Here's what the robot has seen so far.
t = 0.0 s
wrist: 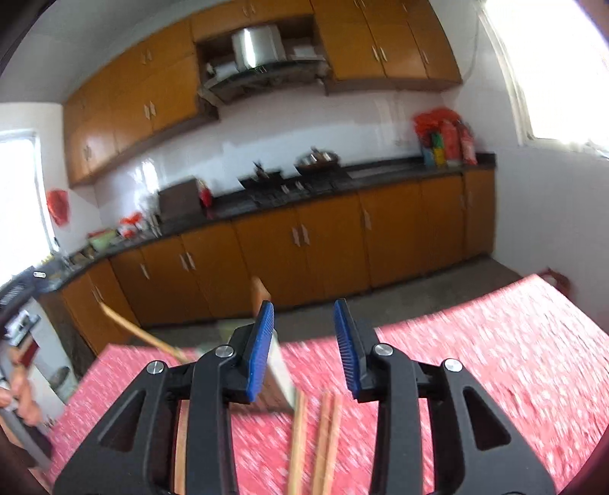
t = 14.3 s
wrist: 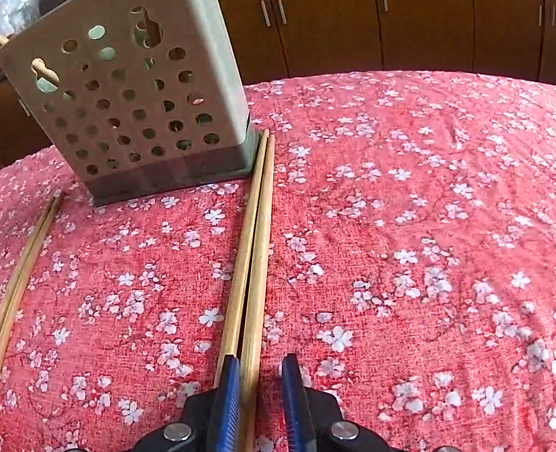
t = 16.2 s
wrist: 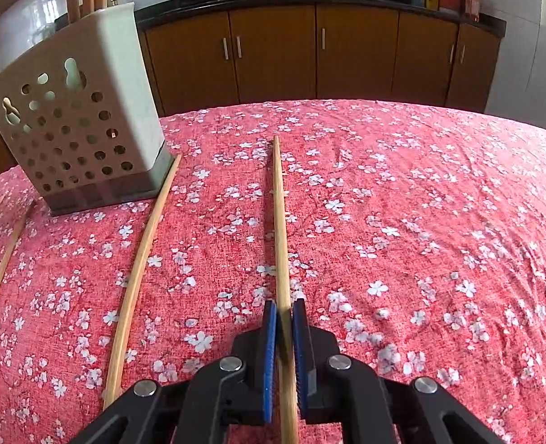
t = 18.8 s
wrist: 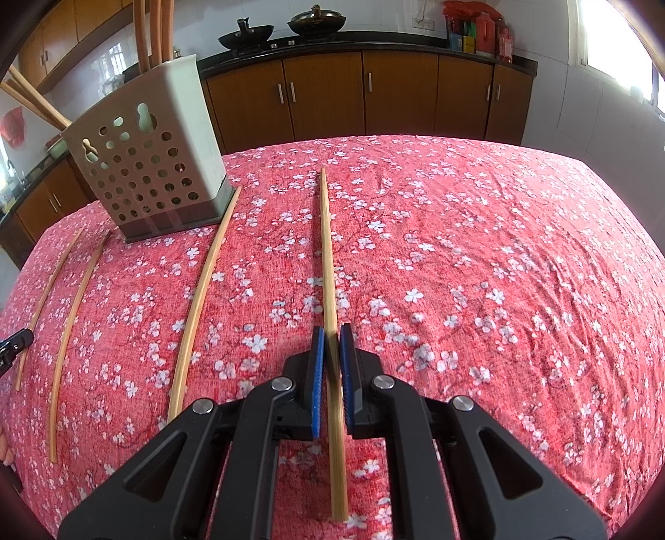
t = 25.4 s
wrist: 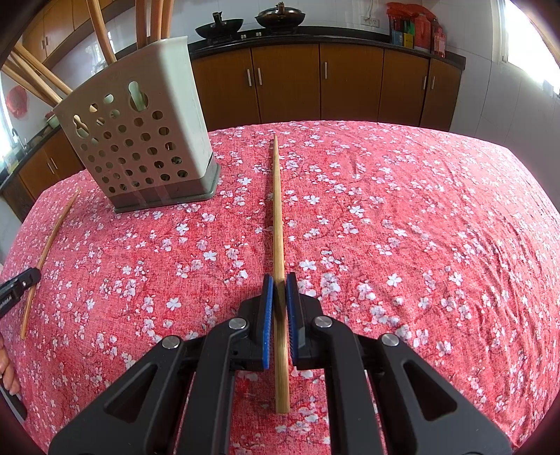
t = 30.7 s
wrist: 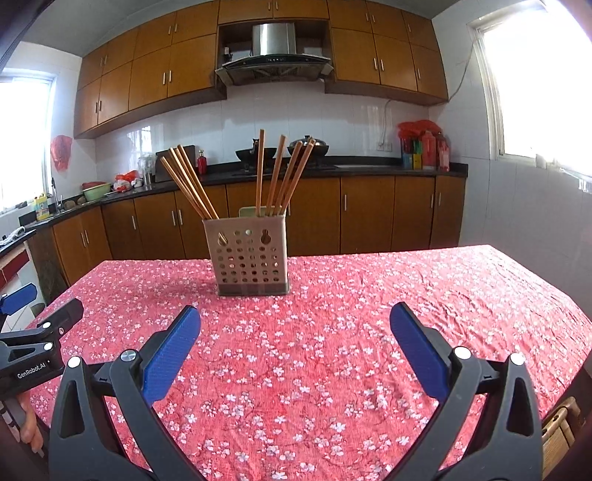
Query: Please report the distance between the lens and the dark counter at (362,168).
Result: about 5ft
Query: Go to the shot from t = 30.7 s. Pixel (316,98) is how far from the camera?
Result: about 6ft
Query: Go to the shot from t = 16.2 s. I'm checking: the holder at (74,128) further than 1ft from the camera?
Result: no
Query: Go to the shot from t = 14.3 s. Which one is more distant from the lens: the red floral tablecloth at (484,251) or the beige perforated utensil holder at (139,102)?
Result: the beige perforated utensil holder
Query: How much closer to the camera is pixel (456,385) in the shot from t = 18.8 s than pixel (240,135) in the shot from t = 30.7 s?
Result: 6ft
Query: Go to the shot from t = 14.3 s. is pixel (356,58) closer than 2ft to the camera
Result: no
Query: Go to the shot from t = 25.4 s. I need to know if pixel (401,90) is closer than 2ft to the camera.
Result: no
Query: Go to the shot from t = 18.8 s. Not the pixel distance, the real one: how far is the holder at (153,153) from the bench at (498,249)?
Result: about 1ft
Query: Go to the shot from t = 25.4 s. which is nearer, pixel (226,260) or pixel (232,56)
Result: pixel (226,260)
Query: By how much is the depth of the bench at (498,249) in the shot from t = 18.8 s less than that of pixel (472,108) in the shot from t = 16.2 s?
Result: 4ft
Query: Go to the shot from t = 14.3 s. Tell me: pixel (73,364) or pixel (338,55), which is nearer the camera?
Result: pixel (73,364)
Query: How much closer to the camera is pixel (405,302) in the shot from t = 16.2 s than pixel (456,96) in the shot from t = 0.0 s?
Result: 4ft
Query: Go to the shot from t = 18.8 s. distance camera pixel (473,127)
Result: about 4ft
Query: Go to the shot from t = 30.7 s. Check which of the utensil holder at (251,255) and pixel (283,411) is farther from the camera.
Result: the utensil holder at (251,255)
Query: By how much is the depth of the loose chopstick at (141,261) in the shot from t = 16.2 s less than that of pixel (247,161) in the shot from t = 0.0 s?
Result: 5ft
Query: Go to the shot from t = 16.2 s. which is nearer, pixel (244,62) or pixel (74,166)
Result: pixel (74,166)
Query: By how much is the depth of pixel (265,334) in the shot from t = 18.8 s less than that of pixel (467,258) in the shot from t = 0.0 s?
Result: 5ft
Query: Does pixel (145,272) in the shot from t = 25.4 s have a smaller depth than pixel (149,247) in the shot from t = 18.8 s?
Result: yes
